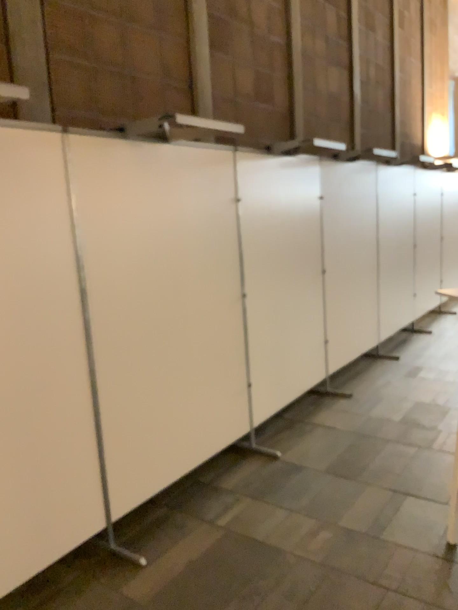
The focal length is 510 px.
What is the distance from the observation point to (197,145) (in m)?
2.86

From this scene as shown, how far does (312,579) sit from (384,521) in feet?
1.81

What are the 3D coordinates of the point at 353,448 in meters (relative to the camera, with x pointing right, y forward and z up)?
(0.81, 3.34, -0.97)

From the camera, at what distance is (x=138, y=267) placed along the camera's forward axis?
8.36 ft

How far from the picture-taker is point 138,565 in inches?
92.4

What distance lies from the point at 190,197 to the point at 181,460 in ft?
4.81

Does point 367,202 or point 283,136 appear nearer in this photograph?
point 283,136

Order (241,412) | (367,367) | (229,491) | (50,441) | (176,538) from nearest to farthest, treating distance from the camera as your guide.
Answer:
(50,441) → (176,538) → (229,491) → (241,412) → (367,367)

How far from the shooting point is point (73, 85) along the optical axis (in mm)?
2465

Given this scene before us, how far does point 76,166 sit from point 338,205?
2787mm

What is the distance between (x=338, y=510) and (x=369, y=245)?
291 cm

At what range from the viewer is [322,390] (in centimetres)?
439

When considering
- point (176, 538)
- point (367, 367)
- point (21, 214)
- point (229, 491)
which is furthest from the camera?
point (367, 367)

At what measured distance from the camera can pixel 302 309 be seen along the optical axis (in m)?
3.97

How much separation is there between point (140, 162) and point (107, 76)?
0.52 meters

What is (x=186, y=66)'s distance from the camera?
10.3 feet

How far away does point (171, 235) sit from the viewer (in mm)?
2729

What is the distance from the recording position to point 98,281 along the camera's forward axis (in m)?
2.34

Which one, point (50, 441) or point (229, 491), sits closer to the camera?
point (50, 441)

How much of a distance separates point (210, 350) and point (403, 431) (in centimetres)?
152

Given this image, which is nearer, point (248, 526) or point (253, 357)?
point (248, 526)

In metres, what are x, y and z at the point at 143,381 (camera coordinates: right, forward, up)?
(-0.43, 2.61, -0.42)

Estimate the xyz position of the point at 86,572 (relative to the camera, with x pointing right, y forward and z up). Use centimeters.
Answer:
(-64, 232, -123)
